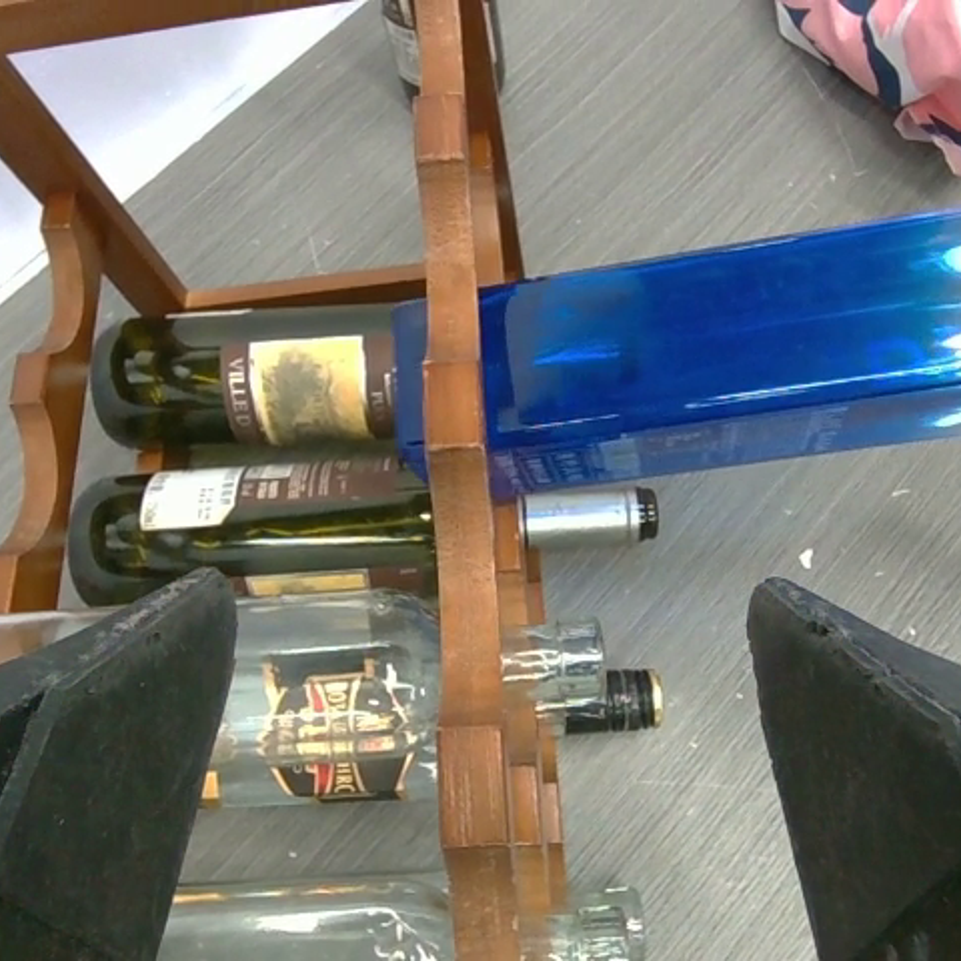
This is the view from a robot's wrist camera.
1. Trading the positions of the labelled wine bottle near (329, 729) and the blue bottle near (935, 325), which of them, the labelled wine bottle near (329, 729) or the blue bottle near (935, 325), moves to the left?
the blue bottle
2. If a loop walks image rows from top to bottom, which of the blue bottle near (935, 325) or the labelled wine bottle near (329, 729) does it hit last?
the labelled wine bottle
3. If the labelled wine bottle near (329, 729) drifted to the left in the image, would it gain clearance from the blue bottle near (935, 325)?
yes
